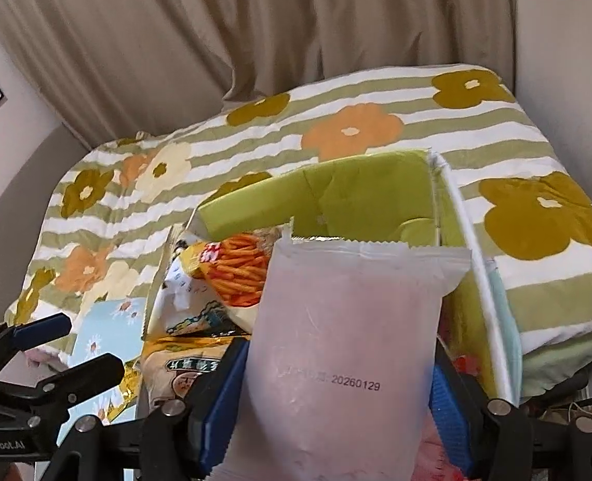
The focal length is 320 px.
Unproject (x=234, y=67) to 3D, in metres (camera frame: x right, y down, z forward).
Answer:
(-0.264, -0.697, 1.136)

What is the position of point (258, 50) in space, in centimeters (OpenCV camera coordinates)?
(-17.2, -77.7, 112.7)

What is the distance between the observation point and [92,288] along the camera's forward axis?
856 millimetres

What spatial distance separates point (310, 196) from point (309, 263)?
0.688ft

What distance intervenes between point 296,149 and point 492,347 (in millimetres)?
827

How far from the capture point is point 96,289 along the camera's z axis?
0.838 m

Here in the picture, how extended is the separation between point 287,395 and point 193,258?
6.29 inches

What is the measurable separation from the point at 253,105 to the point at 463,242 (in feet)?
3.737

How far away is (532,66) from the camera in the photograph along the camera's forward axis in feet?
2.460

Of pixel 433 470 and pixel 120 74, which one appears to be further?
pixel 120 74

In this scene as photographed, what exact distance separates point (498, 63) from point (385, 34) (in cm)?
45.6

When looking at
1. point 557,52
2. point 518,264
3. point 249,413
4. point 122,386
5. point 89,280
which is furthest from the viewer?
point 89,280

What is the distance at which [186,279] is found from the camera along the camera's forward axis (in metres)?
0.223

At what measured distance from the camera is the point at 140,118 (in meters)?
1.499

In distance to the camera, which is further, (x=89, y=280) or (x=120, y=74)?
(x=120, y=74)

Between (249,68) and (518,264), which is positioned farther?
(249,68)

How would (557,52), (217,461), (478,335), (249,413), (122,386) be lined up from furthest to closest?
1. (557,52)
2. (122,386)
3. (478,335)
4. (249,413)
5. (217,461)

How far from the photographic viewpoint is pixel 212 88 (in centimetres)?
131.8

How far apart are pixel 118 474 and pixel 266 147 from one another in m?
0.973

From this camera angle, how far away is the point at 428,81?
0.891 meters

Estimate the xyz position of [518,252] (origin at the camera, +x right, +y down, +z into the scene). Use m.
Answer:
(0.346, 0.014, 0.410)

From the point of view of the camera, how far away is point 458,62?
3.458 feet

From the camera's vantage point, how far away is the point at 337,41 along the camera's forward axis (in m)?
1.072
